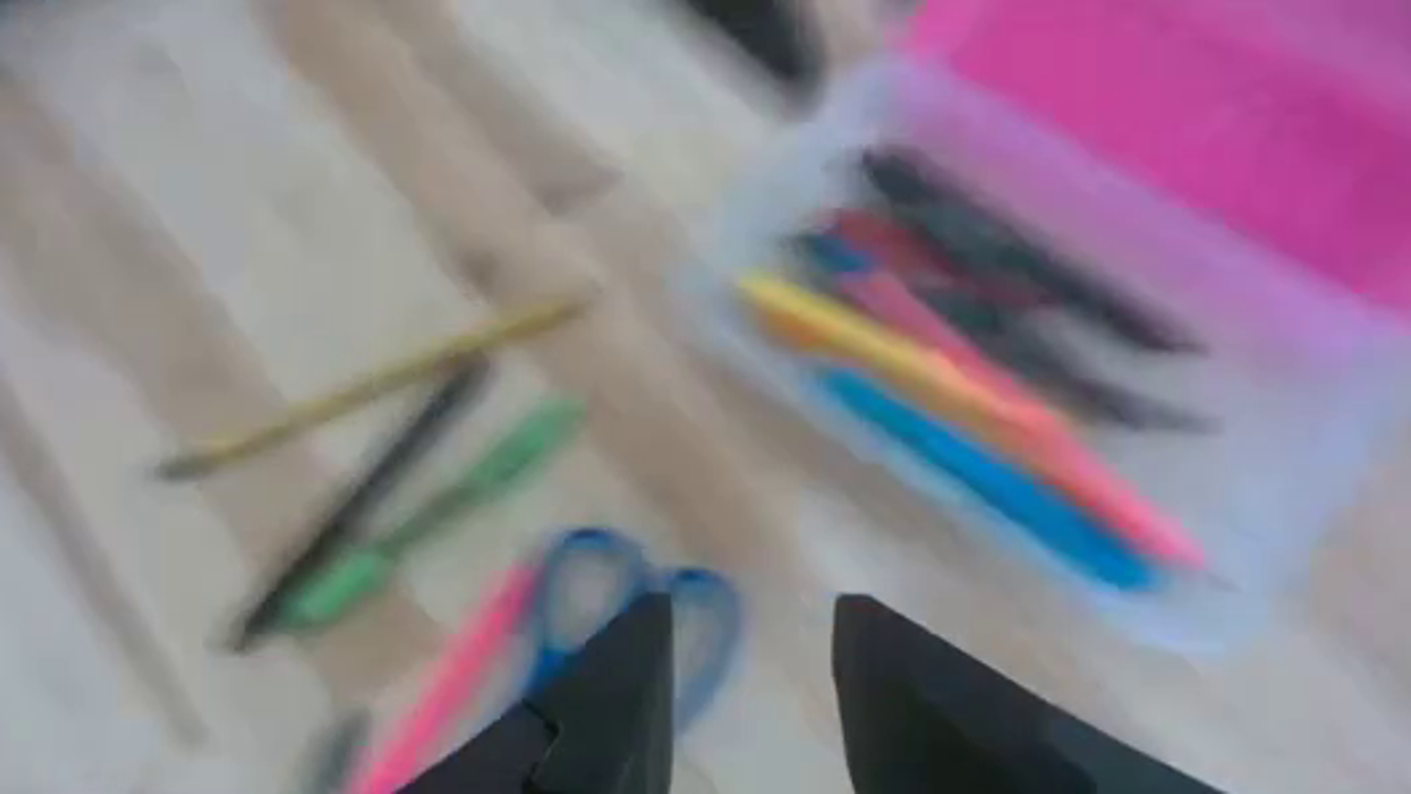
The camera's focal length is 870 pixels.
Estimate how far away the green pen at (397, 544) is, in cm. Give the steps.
Physical size: about 13.4 cm
Endpoints: (293, 624), (580, 405)
Size in pixels = sqrt((580 - 293)^2 + (624 - 405)^2) = 361 px
Depth = focal length * physical size / size in pixels = 870 * 13.4 / 361 = 32.3 cm
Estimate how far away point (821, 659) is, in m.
0.30
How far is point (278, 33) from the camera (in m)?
0.40
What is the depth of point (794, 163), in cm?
35.7
